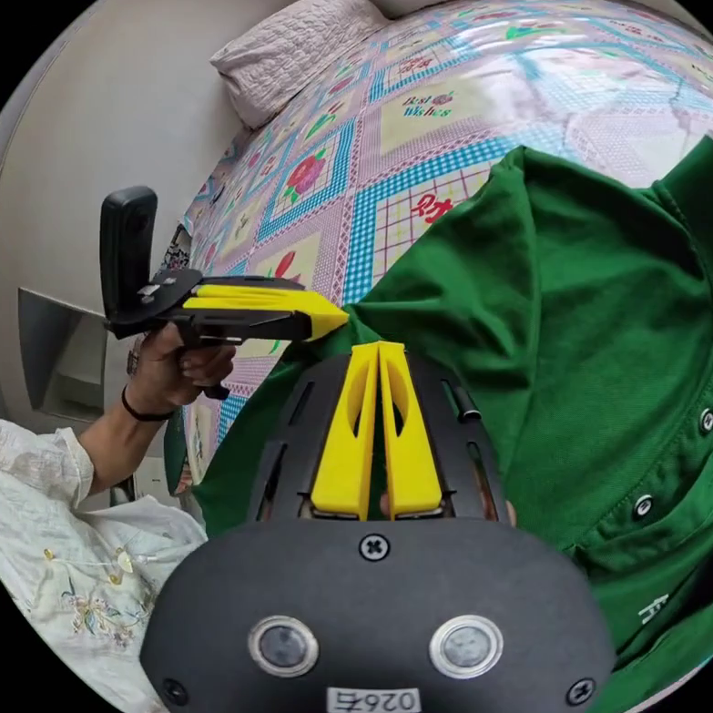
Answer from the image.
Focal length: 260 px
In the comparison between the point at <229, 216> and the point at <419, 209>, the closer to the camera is the point at <419, 209>.
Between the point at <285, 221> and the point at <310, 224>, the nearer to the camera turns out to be the point at <310, 224>.
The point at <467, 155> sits 190 mm from the camera.
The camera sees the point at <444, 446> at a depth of 70 mm.
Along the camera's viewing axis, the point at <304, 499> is 63 mm out.
